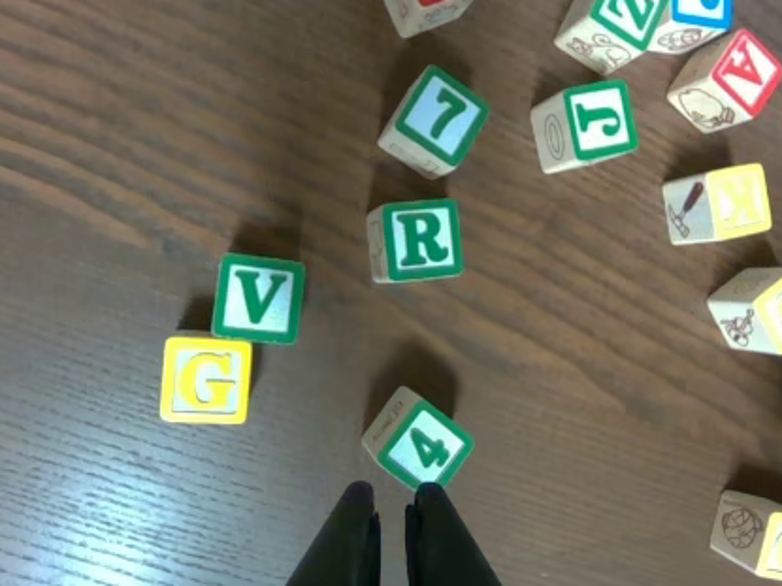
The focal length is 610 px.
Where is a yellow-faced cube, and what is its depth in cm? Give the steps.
Position in the image: (206, 362)
Endpoints: (162, 377), (248, 384)
Apparent span = √((248 − 162)² + (384 − 377)²) = 86 px
Actual span ≈ 3.0 cm
Depth = focal length × actual span / apparent span = 610 × 3.0 / 86 = 21.3 cm
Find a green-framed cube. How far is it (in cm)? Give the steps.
Position in the image: (260, 281)
Endpoints: (217, 294), (299, 304)
Apparent span = √((299 − 217)² + (304 − 294)²) = 83 px
Actual span ≈ 2.9 cm
Depth = focal length × actual span / apparent span = 610 × 2.9 / 83 = 21.3 cm
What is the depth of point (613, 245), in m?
0.287
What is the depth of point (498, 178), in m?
0.273
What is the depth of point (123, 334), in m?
0.240
